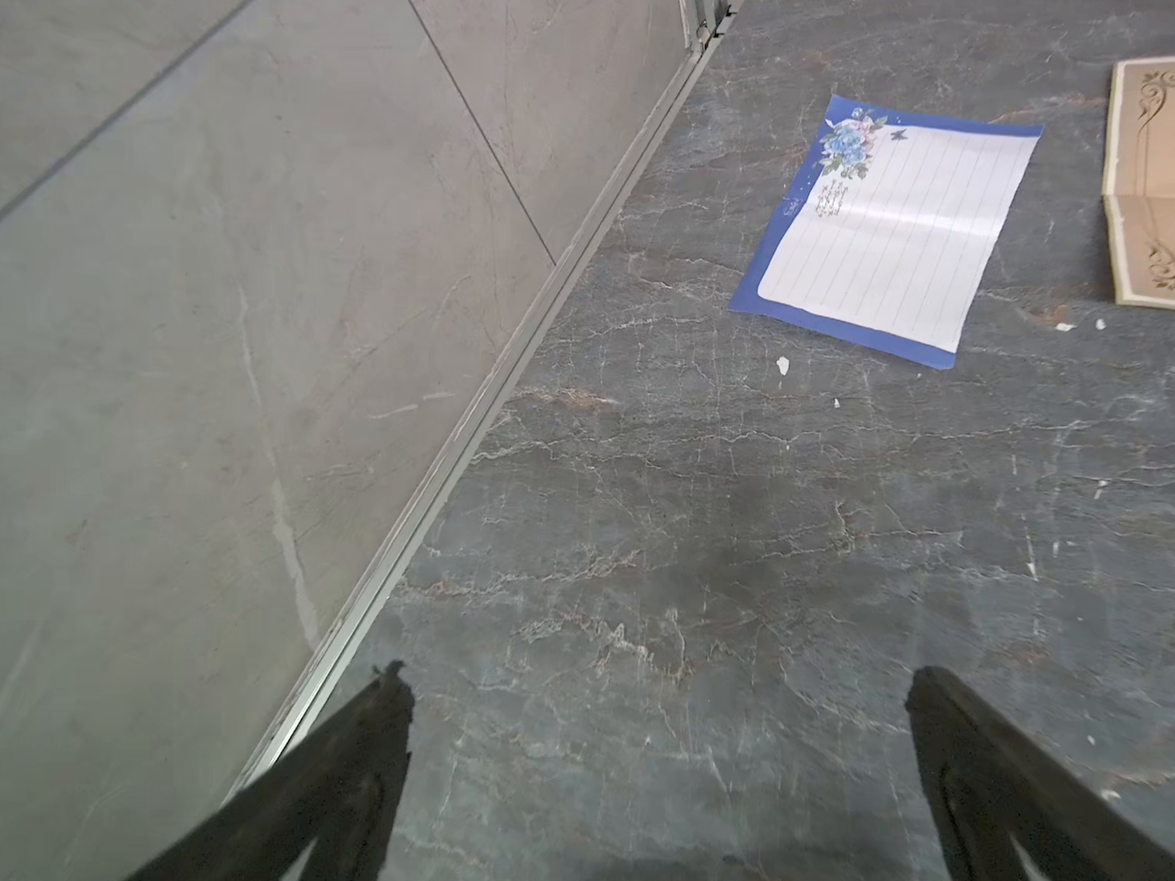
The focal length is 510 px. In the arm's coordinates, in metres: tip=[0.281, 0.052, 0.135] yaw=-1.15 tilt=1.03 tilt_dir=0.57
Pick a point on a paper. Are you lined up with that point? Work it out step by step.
Paper: pixel (871, 257)
Going straight down, the gripper lands at: (737, 726)
Gap right in the picture ≈ 0.093 m
Gap up in the picture ≈ 0.209 m
Picture right, in the arm's axes = (cos(yaw), sin(yaw)) = (cos(-1.15), sin(-1.15)) = (0.408, -0.913)
Picture up, in the arm's axes = (-sin(yaw), cos(yaw)) = (0.913, 0.408)
Move = gap right · picture right + gap up · picture up = 0.093 · (0.408, -0.913) + 0.209 · (0.913, 0.408) = (0.229, 0.000) m
Target = tip + move = (0.281, 0.052) + (0.229, 0.000) = (0.510, 0.052) m
Distance to move = √(0.229² + 0.000²) = 0.229 m
Lined up (within 0.02 m)? 0.229 ≥ 0.02, so no
